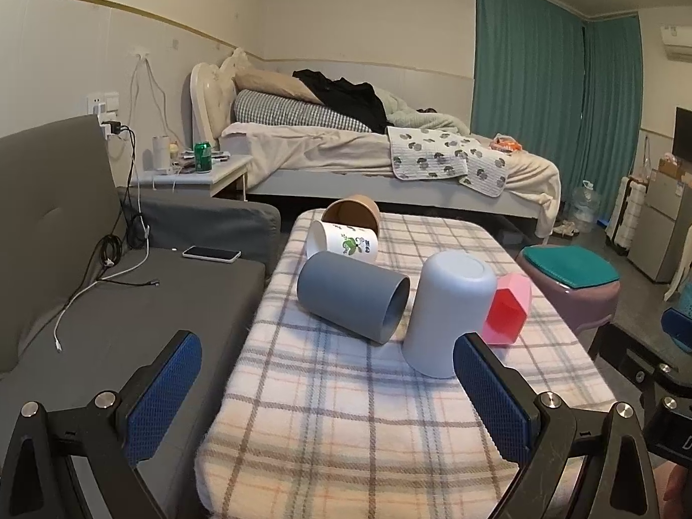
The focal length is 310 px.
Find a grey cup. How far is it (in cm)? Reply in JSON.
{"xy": [358, 296], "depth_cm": 27.8}
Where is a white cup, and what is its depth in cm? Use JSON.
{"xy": [325, 236], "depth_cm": 38.2}
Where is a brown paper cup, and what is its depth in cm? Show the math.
Pixel: (356, 209)
Opposite edges: (329, 204), (380, 217)
Size in pixels = √((380 − 329)² + (217 − 204)²) = 53 px
Real size ≈ 7.6 cm
Depth = focal length × real size / size in pixels = 310 × 7.6 / 53 = 44.5 cm
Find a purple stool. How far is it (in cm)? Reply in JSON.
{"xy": [585, 300], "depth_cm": 46.5}
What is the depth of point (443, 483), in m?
0.16
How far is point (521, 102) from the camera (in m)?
2.58
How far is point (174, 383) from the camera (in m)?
0.08
